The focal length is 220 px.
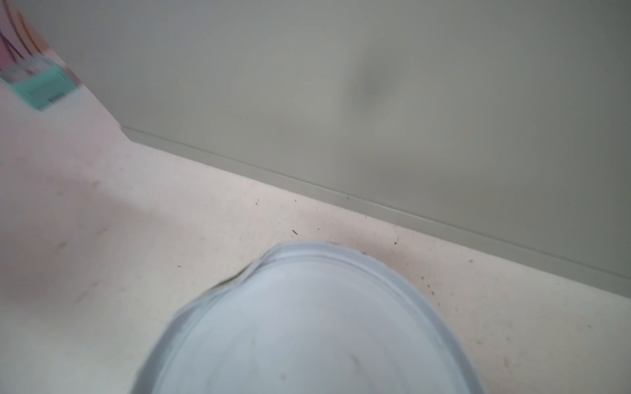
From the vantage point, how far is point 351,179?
6.76 inches

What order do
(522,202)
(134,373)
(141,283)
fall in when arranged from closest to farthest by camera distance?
(522,202) < (134,373) < (141,283)

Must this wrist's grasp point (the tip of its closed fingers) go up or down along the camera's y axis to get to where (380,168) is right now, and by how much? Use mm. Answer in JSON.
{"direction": "up", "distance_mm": 68}

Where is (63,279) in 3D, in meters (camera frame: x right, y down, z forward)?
(-0.200, 0.066, 0.185)

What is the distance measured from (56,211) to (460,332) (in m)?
0.367

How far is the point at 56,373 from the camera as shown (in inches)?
6.01

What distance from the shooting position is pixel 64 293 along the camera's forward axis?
7.05 inches

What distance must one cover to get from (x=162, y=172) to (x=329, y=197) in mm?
179

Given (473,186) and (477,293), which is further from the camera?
(477,293)

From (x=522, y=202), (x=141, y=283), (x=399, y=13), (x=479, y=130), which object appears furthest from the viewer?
(x=141, y=283)

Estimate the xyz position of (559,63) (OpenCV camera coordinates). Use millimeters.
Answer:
(91, -44, 78)

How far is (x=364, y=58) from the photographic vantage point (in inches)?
3.94

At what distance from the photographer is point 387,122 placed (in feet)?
0.399

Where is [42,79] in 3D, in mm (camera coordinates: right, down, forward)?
(-339, -143, 288)

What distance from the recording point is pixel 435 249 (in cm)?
18.2

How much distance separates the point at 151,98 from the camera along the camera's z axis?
0.608ft

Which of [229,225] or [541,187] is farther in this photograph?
[229,225]

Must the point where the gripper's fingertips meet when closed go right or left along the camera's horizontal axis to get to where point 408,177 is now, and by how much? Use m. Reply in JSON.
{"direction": "right", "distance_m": 0.072}

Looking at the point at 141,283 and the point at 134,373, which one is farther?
the point at 141,283

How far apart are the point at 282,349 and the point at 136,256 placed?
0.550ft

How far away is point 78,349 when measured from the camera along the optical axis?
0.159 metres

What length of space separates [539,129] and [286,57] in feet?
0.392

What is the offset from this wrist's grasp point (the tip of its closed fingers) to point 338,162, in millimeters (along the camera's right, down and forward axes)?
(27, -73, 67)

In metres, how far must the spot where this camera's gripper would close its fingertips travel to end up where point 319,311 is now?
0.013

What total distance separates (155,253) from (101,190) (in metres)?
0.102

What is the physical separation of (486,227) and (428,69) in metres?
0.124

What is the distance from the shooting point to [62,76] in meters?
0.301
